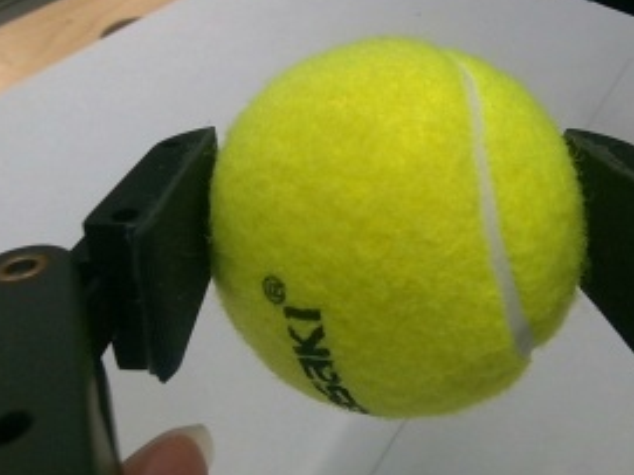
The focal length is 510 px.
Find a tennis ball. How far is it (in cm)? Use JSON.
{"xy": [398, 239], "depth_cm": 7.4}
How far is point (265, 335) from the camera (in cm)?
8.7
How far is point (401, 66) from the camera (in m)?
0.082
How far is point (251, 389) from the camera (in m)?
0.201
